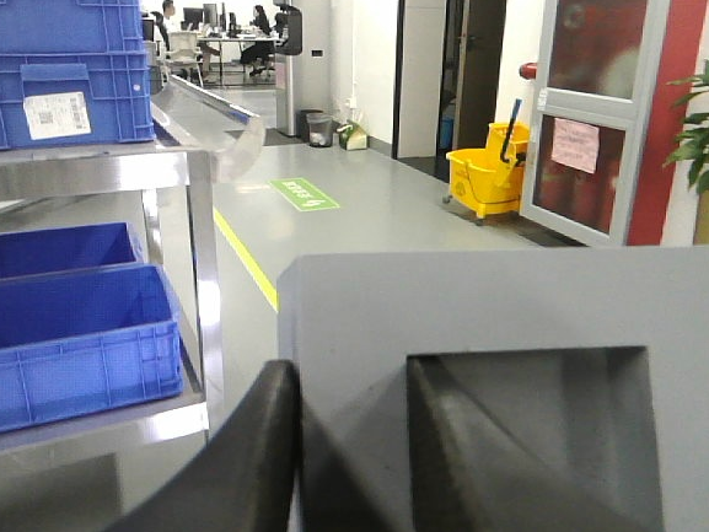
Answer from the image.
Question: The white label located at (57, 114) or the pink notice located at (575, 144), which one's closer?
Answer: white label

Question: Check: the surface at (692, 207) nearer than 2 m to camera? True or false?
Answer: false

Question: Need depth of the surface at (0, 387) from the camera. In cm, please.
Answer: 108.4

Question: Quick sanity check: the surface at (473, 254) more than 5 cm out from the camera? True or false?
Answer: true

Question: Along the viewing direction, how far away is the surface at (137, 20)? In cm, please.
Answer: 101.6

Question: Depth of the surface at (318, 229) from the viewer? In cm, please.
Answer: 336.5

